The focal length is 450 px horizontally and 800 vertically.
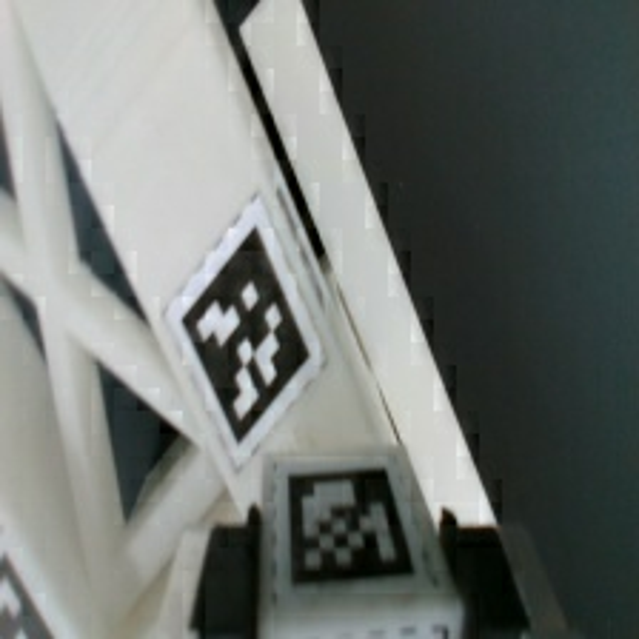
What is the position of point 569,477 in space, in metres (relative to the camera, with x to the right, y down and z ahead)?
(0.117, 0.044, 0.217)

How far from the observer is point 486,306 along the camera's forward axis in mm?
203

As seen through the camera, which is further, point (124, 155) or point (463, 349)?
point (463, 349)

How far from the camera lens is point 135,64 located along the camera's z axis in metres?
0.087

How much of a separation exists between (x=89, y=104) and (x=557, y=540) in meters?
0.225

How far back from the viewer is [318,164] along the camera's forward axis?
0.528ft

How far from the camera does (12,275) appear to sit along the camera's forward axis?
99 millimetres

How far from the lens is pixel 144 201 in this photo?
0.297 feet

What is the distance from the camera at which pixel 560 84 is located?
19.1 cm

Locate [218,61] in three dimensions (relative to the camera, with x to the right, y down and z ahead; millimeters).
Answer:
(-21, -28, 88)

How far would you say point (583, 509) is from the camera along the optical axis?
0.220 meters

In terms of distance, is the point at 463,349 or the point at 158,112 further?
the point at 463,349

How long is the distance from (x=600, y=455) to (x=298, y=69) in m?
0.176

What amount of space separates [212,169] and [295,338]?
0.026 metres

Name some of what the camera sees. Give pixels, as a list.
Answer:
- small tagged block [349,529]

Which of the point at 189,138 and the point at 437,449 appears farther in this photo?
the point at 437,449

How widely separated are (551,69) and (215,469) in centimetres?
16.6

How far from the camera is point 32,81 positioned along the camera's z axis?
0.098 meters
